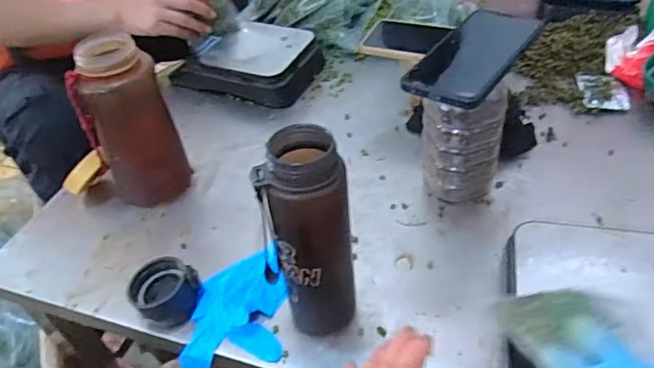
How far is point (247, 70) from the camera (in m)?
0.795
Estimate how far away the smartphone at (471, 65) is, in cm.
50.0
